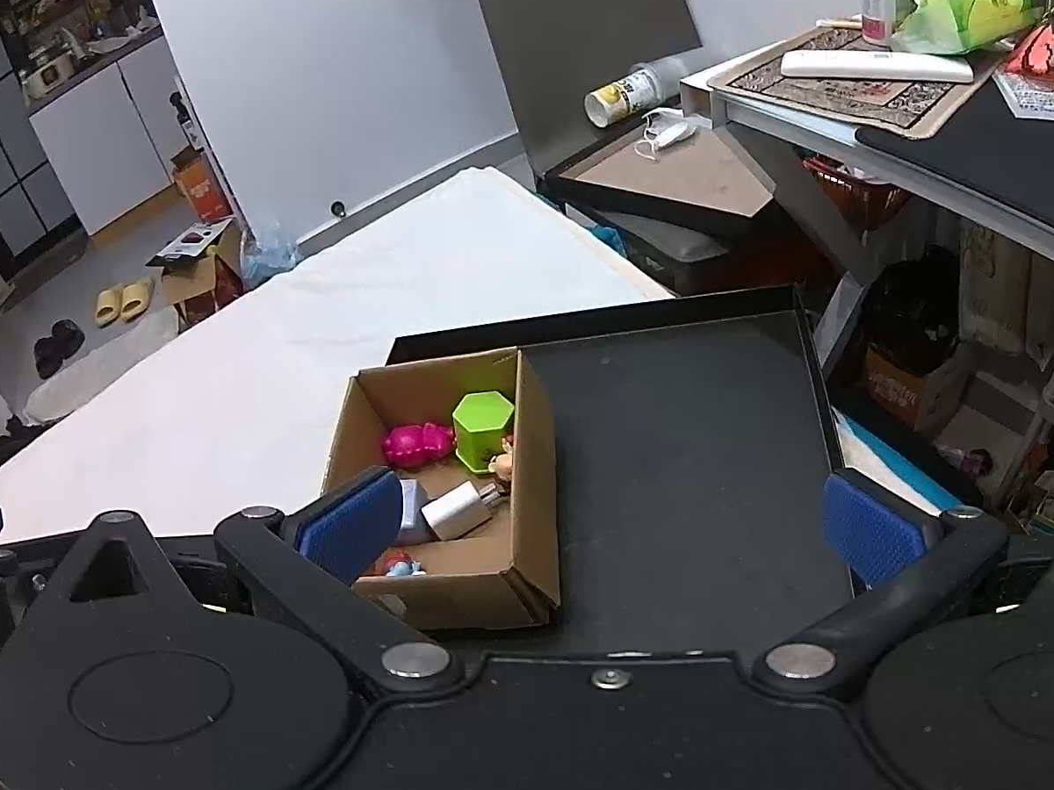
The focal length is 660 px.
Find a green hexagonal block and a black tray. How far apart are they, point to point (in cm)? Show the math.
Green hexagonal block: pixel (486, 414), depth ≈ 52.1 cm
Black tray: pixel (690, 410), depth ≈ 56.6 cm
Gap across the image ≈ 17.1 cm
Depth gap = 56.6 − 52.1 = 4.5 cm
Total distance = √(gap across the image² + depth gap²) = √(17.1² + 4.5²) = 17.7 cm
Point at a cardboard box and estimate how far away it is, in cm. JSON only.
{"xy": [495, 577], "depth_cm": 37.4}
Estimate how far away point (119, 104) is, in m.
2.11
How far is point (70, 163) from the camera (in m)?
2.07
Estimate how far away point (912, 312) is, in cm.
88.1
